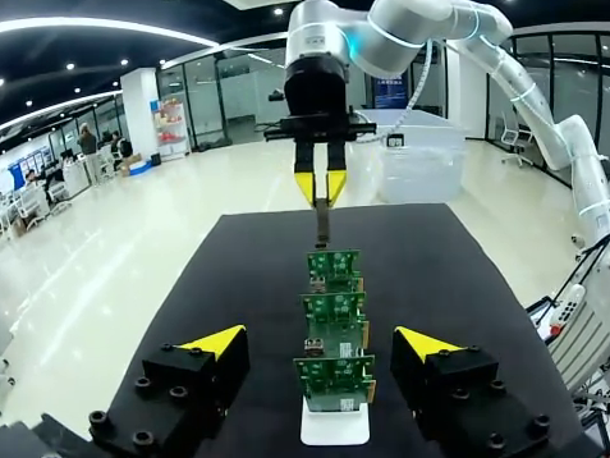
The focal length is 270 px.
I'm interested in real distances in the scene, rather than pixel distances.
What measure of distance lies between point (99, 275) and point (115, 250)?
43.1 cm

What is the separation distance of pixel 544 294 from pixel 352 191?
211.4 centimetres

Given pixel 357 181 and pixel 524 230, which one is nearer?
pixel 524 230

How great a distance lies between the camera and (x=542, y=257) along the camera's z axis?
1540 mm

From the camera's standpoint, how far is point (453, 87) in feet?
13.544

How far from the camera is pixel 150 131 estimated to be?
5158mm

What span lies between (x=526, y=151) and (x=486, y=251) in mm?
3605

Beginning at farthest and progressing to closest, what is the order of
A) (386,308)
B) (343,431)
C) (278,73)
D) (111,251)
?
(278,73)
(111,251)
(386,308)
(343,431)

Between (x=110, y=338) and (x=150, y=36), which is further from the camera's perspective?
(x=150, y=36)

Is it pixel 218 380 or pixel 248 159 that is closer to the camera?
pixel 218 380

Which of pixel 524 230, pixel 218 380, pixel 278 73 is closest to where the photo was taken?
pixel 218 380

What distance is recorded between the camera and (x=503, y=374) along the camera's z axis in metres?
0.260

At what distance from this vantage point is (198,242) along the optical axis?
7.597 feet

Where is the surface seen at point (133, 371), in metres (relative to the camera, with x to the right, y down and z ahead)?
(-0.289, 0.231, 0.332)

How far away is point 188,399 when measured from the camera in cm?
6.3

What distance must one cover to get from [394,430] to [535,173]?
16.079 ft

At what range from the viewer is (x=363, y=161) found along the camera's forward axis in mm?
2796

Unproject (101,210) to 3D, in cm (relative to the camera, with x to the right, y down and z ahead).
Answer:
(-342.6, -31.3, 356.6)

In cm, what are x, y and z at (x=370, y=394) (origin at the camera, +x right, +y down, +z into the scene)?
(6.1, 16.4, 22.4)

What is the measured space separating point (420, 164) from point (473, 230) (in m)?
0.791

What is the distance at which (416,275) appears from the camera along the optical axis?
0.485 meters

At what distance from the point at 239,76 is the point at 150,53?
7.122 feet

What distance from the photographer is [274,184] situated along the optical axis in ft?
11.010
